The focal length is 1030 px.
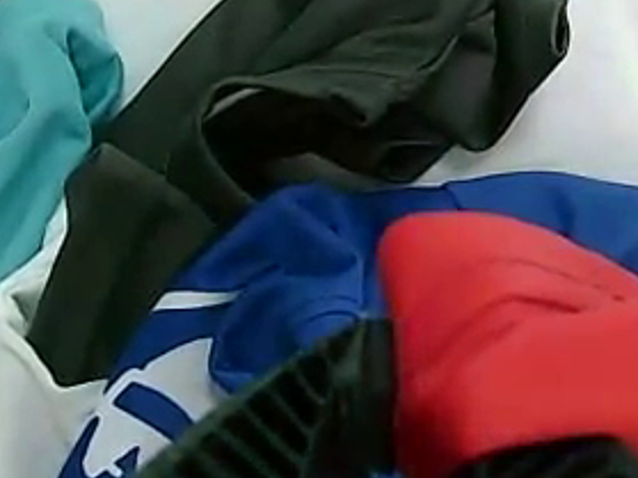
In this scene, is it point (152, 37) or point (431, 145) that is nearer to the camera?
point (431, 145)

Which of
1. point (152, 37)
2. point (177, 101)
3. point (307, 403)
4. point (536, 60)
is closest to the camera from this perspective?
point (307, 403)

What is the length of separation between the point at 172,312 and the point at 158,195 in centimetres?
3.1

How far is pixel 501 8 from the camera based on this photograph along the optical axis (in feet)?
0.956

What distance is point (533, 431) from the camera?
0.354 feet

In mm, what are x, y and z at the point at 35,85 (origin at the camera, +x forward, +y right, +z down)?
(329, -85, -47)

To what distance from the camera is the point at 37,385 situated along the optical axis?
0.928ft

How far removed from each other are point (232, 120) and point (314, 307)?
0.058m

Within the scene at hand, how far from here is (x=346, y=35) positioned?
11.56 inches

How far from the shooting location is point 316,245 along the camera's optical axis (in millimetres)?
279

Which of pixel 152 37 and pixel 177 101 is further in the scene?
pixel 152 37

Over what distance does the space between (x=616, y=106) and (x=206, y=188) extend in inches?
4.65

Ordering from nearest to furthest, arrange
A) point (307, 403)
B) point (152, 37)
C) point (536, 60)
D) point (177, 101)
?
point (307, 403) → point (536, 60) → point (177, 101) → point (152, 37)

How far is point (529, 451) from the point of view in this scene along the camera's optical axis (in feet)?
0.352

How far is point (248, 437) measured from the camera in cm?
11.1

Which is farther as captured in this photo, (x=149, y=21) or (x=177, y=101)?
(x=149, y=21)

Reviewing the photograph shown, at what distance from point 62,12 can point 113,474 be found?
0.155m

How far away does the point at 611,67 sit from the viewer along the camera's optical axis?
0.954ft

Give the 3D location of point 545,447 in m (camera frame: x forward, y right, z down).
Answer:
(0.107, 0.024, 0.022)

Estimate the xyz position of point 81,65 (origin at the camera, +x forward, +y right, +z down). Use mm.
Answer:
(352, -77, -57)

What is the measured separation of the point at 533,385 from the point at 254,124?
0.186 m

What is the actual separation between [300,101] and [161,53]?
0.111 meters

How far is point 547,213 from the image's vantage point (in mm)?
271
